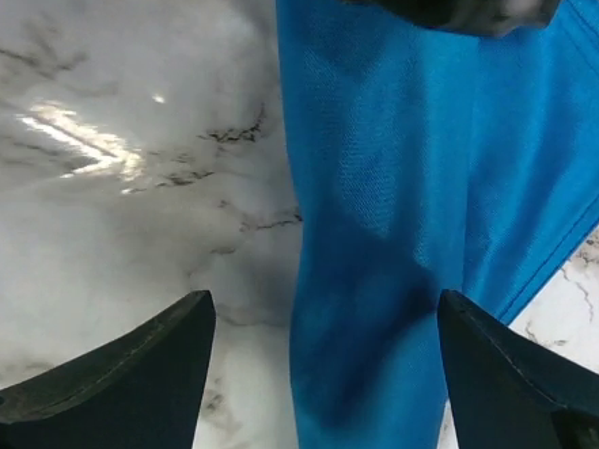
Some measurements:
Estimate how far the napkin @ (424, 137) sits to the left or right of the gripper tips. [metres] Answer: right 0.028 metres
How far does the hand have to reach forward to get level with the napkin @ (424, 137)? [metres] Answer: 0.037 metres
